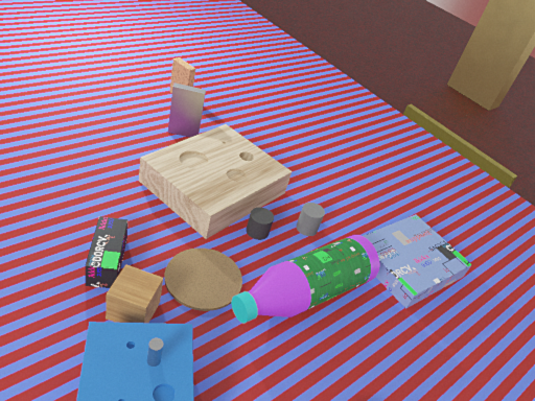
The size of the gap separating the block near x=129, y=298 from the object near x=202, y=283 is 0.6 inches.
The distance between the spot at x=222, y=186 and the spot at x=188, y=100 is 6.7 inches.
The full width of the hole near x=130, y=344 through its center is 0.3 inches.
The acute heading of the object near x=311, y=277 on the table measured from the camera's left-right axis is 35°.
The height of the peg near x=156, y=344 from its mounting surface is 1.0 inches.
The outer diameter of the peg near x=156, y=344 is 0.5 inches.
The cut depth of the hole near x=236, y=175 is 0.2 inches.
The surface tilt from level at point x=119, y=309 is 90°.
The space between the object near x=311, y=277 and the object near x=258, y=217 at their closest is 2.6 inches.
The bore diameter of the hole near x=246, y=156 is 0.8 inches.
